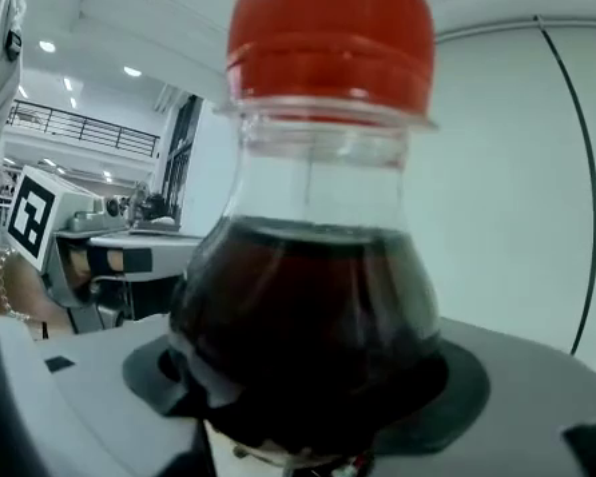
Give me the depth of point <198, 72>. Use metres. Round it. Roughly 1.56 metres.
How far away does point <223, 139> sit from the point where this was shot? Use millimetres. 2075 millimetres.
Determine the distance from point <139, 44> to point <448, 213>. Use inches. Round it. Somewhere around 108 inches.
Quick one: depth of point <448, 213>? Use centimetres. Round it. Around 86 centimetres.
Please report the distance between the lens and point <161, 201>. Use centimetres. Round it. 448 centimetres from the camera.
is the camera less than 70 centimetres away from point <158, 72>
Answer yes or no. no
